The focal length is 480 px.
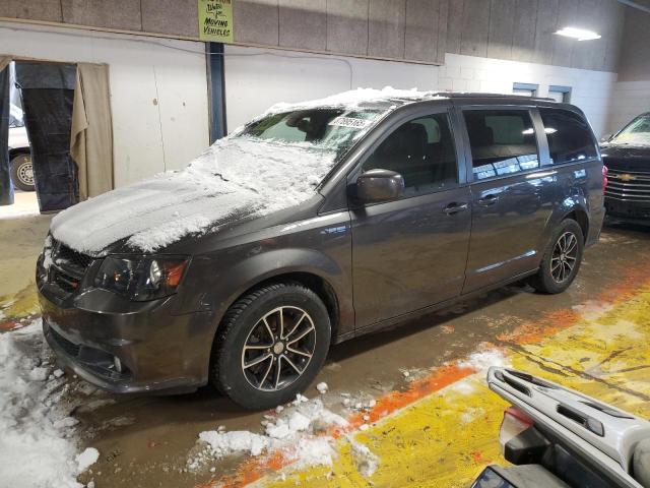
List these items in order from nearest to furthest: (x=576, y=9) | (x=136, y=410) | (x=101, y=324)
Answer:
(x=101, y=324) < (x=136, y=410) < (x=576, y=9)

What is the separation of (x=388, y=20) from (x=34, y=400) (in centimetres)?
847

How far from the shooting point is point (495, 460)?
2303 mm

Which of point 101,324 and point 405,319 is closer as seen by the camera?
point 101,324

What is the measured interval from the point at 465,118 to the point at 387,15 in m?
6.51

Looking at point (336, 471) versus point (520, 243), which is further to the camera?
point (520, 243)

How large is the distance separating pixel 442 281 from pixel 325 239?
1.06m

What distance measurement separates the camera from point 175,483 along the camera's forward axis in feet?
7.01

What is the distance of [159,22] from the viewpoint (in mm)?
6633

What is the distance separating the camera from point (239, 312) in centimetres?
237

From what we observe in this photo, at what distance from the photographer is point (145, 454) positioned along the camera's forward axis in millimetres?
2316

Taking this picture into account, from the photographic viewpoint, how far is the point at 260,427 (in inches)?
98.5

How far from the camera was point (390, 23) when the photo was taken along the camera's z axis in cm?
896

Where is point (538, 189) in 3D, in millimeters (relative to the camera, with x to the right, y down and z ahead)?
(1660, -422, 3729)

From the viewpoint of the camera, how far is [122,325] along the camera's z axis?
7.05 feet

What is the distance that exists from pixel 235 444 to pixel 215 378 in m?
0.33

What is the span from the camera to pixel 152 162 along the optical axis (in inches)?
282

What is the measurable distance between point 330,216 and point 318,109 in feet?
3.65

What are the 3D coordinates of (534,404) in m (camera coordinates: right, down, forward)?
(0.58, 0.44, 1.33)

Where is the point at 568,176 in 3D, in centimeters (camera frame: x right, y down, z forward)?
(203, -56, 401)

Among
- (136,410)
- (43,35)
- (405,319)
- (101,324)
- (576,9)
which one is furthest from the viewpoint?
(576,9)

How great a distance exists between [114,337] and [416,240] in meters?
1.79

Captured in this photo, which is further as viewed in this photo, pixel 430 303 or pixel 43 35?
pixel 43 35
